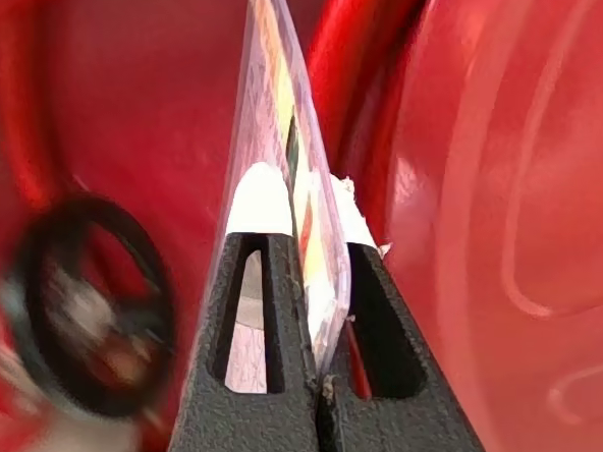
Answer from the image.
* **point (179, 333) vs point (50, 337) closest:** Point (50, 337)
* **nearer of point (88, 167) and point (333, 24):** Point (333, 24)
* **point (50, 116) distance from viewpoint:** 0.355 m
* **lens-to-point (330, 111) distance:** 0.216 m
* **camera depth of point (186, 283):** 0.377 m
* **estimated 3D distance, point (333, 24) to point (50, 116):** 0.211 m
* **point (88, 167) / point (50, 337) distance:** 0.132 m
